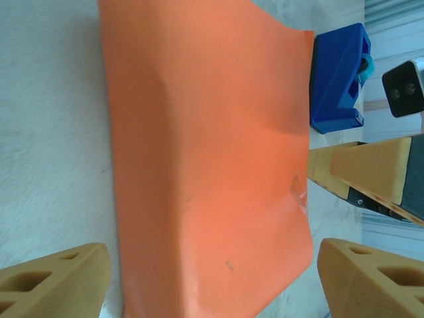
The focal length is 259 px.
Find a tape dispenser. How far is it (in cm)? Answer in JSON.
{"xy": [337, 80], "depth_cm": 37.3}
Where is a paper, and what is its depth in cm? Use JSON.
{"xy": [205, 165], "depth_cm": 13.8}
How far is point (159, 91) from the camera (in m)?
0.126
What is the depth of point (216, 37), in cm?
14.0
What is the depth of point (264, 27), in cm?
16.8
